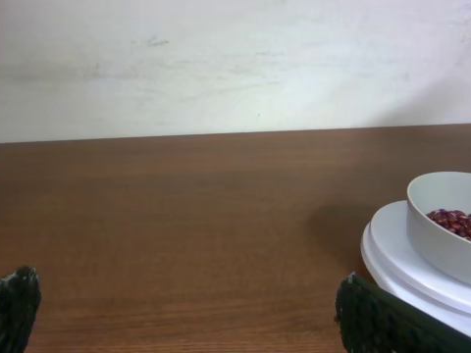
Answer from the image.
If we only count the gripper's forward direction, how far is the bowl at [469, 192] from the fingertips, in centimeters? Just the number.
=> 19.7
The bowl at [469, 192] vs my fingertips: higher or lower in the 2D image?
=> higher
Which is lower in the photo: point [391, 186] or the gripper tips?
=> the gripper tips
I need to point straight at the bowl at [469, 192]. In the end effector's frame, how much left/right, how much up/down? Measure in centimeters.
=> right by 26.6, down by 7.5
